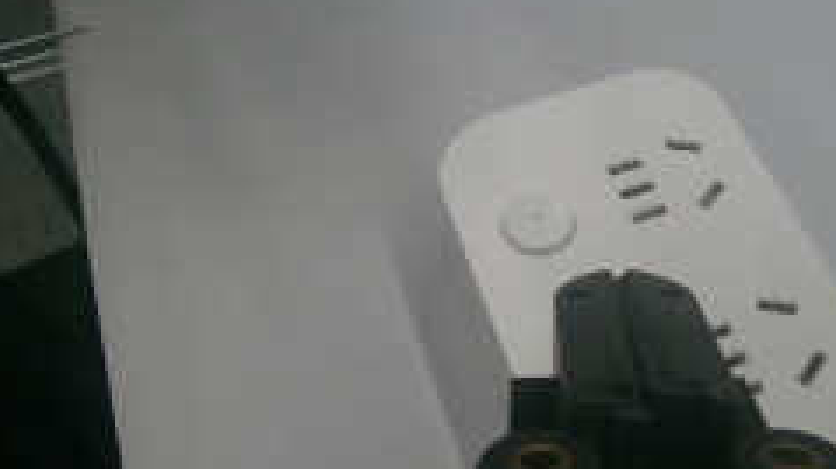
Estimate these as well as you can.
How far should the jaws open to grab the round button? Answer: 15 mm
Depth to the white power strip, please. Answer: 165 mm
